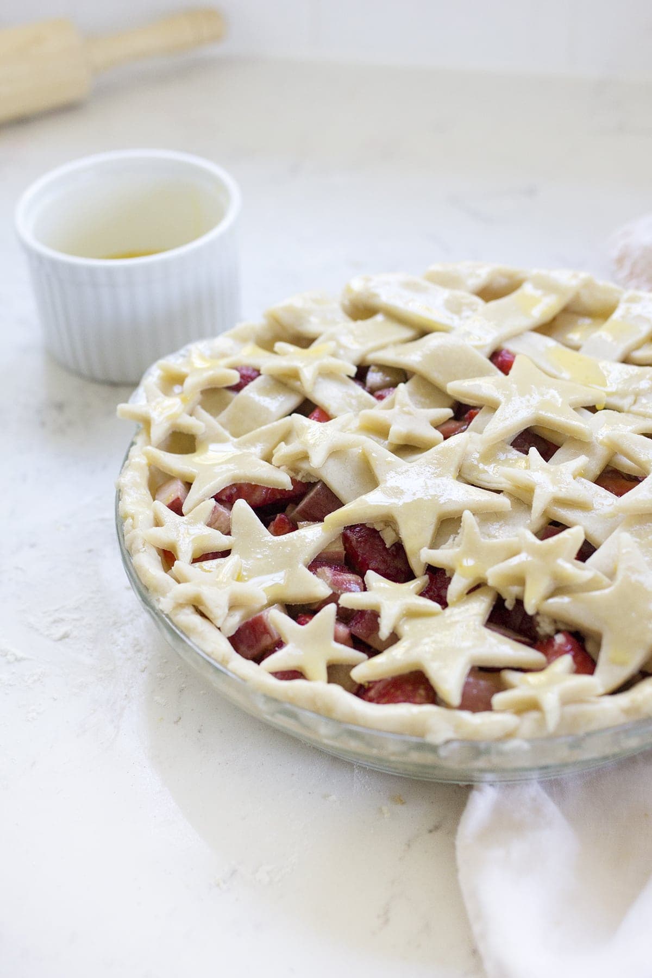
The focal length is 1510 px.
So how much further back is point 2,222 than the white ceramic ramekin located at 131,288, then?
about 12.8 centimetres
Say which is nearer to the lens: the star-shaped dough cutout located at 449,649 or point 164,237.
the star-shaped dough cutout located at 449,649
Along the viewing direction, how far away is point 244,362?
about 55.9 centimetres
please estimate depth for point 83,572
about 55.8 centimetres
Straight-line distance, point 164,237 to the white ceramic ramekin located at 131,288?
about 6.5 centimetres
